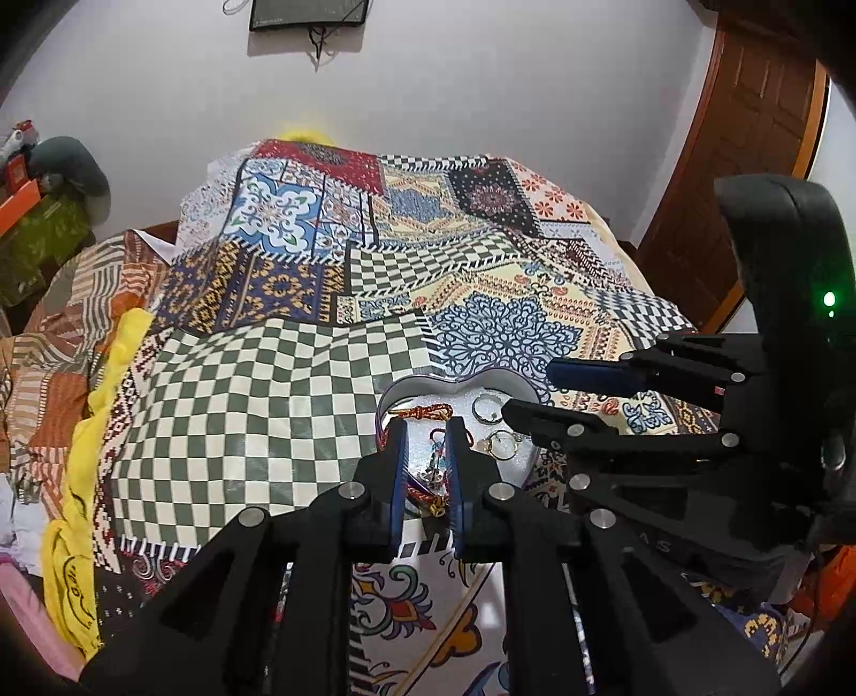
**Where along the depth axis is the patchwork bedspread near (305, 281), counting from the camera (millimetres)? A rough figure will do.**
333

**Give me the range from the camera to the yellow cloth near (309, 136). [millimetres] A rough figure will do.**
1008

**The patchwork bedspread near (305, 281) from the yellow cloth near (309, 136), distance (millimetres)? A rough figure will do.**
1041

